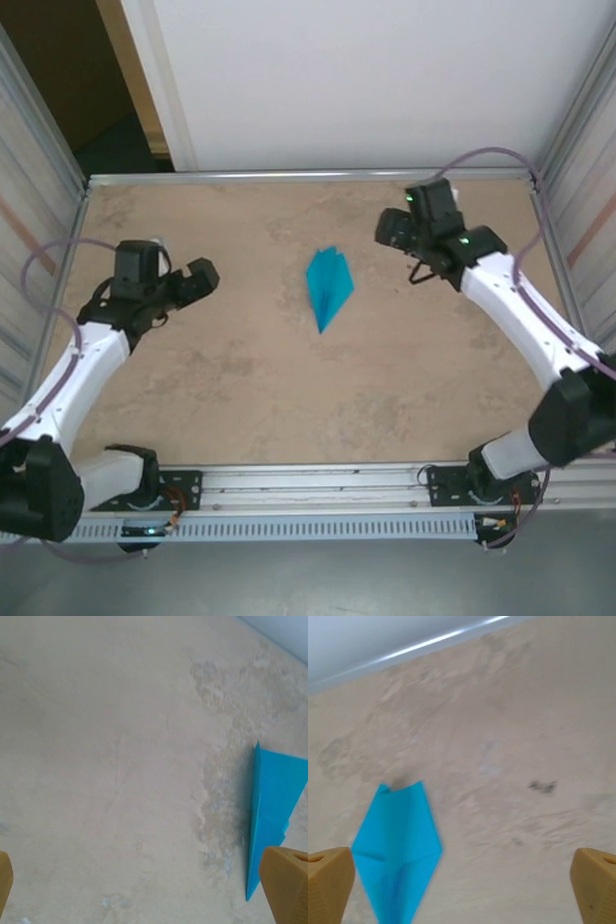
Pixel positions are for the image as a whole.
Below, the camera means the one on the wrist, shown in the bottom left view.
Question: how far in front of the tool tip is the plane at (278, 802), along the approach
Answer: Roughly 207 millimetres

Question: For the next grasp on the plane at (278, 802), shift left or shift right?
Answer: Right

